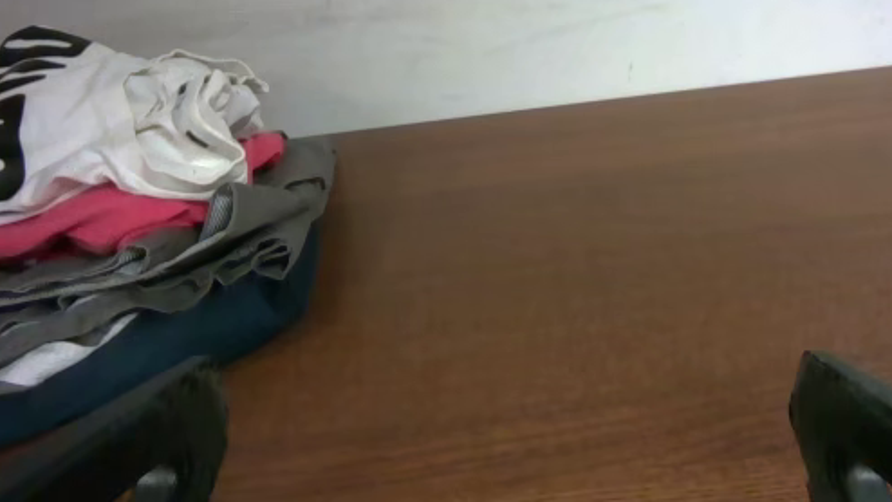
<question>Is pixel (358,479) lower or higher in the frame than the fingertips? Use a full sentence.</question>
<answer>In the frame, pixel (358,479) appears lower than the fingertips.</answer>
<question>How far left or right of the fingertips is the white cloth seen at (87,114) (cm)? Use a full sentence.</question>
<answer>The sideways correction needed to align the end effector with the white cloth seen at (87,114) is 26.5 centimetres to the left.</answer>
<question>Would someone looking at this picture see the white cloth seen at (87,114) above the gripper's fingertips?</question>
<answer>Yes.</answer>
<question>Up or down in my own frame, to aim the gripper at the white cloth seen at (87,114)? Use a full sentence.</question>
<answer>In the tool frame, pointing straight at the white cloth seen at (87,114) requires the gripper to move down.</answer>
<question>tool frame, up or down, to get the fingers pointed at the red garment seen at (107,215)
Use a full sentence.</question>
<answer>To aim directly at the red garment seen at (107,215), the end effector must shift, in its own frame, down.</answer>
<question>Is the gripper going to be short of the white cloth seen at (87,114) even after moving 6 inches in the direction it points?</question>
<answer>yes</answer>
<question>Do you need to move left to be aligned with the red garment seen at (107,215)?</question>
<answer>yes</answer>
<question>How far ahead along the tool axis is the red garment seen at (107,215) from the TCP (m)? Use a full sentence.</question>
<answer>The forward distance from the fingertips along the tool axis to the red garment seen at (107,215) is 0.212 metres.</answer>
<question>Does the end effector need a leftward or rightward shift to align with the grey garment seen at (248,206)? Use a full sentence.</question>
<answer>To reach the grey garment seen at (248,206), the hand has to go left.</answer>
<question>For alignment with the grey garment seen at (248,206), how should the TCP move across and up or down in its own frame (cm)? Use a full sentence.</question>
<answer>To line the gripper up with the grey garment seen at (248,206) in its own frame, it should move 14.9 centimetres to the left and 8.7 centimetres down.</answer>
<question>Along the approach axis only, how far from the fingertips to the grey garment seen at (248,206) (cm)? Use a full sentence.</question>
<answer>Along where the gripper points, the separation between its tips and the grey garment seen at (248,206) is 21.7 centimetres.</answer>
